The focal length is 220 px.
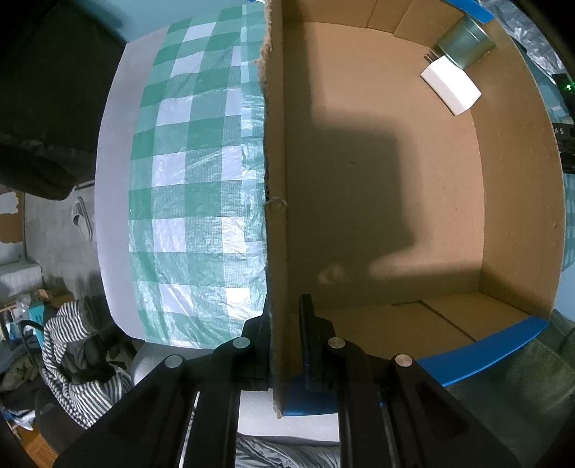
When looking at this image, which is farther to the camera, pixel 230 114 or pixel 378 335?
pixel 230 114

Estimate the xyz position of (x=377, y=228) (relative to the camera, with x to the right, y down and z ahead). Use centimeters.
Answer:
(7.4, -1.2, 16.8)

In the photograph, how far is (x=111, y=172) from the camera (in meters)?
0.166

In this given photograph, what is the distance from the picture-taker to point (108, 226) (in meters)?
0.172

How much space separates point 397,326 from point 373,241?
70mm

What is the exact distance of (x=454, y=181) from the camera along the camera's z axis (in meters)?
0.161

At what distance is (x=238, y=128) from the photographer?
162 millimetres

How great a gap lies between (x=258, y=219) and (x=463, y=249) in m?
0.202

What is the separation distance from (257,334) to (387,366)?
0.182 ft

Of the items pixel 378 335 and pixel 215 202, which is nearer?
pixel 378 335

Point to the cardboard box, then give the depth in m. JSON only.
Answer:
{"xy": [395, 202], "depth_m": 0.165}

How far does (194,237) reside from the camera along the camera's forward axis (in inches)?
6.82

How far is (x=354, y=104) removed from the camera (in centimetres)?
15.6

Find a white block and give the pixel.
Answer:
[451, 88]

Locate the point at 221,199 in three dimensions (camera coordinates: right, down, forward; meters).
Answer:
(-0.052, -0.035, 0.170)

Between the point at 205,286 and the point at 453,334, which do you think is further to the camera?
the point at 205,286

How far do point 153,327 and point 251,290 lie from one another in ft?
0.383

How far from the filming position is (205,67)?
0.153m

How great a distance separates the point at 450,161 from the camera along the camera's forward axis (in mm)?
159

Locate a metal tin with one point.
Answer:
[465, 41]
